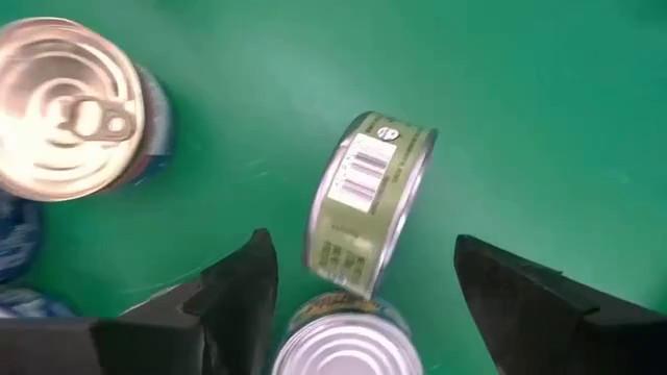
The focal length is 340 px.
**To drag the gold-lidded tin at column 68, row 108 toward the middle of the image, which side of it do you hold, left or right?**
Right.

**Which way, right or left, should you tell someone standing behind the camera and facing the same way to turn so the gold-lidded tin at column 68, row 108 is straight ahead?**
Left.

